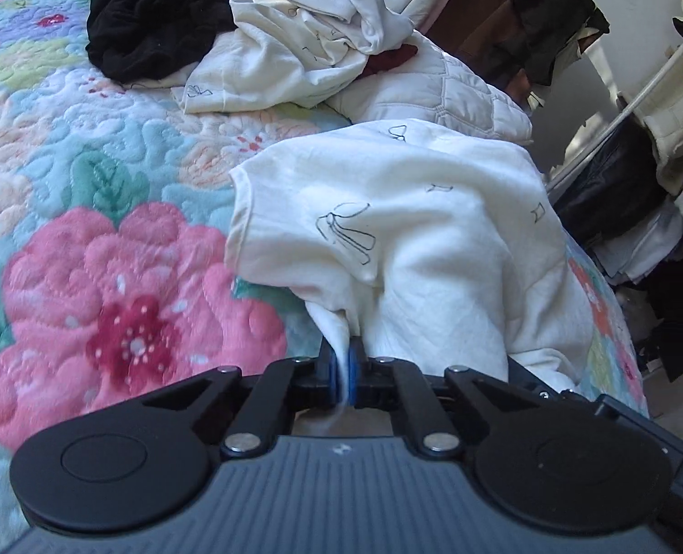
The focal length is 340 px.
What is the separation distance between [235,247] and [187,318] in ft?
0.137

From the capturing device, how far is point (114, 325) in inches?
5.04

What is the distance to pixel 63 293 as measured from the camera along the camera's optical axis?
0.119 meters

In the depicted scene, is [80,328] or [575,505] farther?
[80,328]

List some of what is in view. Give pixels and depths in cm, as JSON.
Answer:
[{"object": "white bow-print garment", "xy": [426, 238], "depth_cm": 14.7}, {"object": "black garment", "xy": [155, 26], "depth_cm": 22.4}, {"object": "white quilted jacket", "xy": [449, 95], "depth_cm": 36.2}, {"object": "floral quilt", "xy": [86, 266], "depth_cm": 13.3}]

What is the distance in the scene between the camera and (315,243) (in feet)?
0.504

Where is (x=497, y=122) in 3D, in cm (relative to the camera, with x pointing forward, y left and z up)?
(39.1, -21.3, 20.9)

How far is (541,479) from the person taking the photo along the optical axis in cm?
4.5

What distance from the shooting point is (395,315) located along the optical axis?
14.8cm

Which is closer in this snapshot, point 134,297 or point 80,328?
point 80,328

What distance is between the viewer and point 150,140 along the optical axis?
0.640ft

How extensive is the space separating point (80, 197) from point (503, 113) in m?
0.491

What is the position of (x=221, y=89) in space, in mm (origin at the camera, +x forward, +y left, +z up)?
(254, 106, 166)

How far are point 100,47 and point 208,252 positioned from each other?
254mm

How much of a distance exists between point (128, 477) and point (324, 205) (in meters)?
0.136

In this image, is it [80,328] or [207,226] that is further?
[207,226]

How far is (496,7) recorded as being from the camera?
60.1 centimetres

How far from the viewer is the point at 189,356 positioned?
14.1 cm
